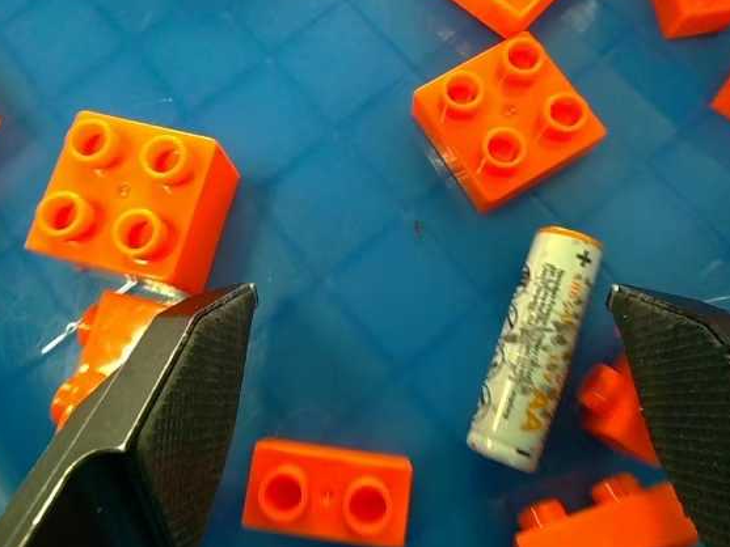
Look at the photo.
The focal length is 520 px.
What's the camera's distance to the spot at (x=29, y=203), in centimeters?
12.0 centimeters.
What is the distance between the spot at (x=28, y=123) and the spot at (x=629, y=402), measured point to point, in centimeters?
15.1 centimeters.
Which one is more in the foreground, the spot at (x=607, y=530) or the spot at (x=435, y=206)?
The spot at (x=607, y=530).
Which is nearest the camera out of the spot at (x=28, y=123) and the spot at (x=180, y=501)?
The spot at (x=180, y=501).
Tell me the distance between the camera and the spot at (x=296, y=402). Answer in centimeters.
11.1 centimeters.
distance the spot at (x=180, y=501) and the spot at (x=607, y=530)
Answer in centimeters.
7.2 centimeters.
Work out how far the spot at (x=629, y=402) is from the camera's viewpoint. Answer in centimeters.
9.9 centimeters.
